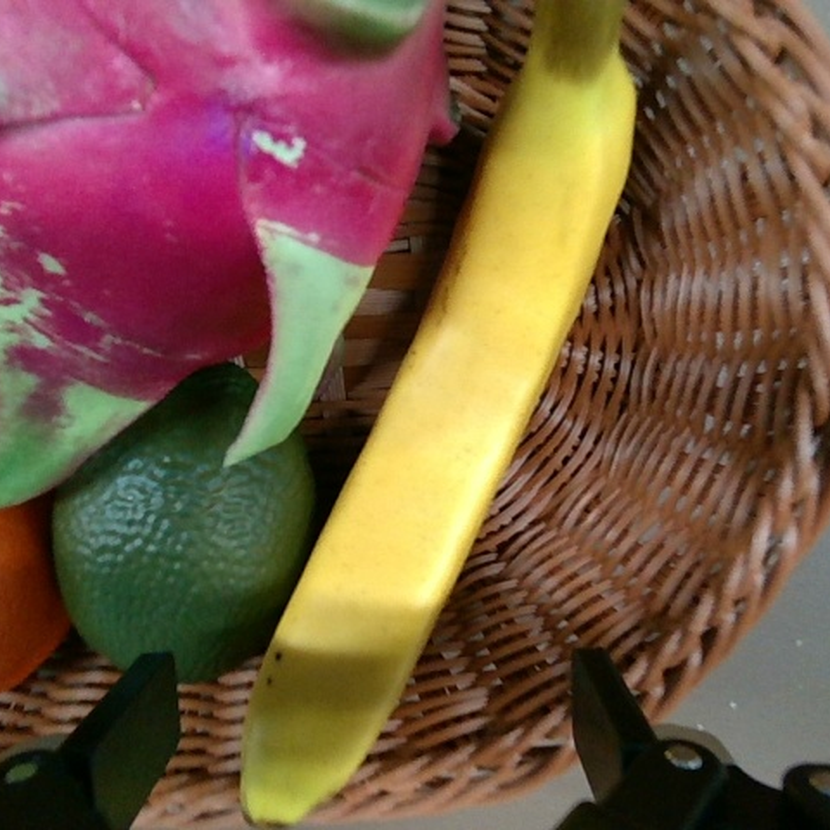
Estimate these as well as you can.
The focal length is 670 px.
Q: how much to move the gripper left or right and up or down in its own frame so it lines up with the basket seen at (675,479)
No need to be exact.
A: Move 0.08 metres right and 0.04 metres up.
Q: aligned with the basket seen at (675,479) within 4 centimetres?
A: no
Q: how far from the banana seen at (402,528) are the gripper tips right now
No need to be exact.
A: Something like 0.04 metres.
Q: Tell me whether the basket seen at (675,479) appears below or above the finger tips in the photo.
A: The basket seen at (675,479) appears above the finger tips in the photo.
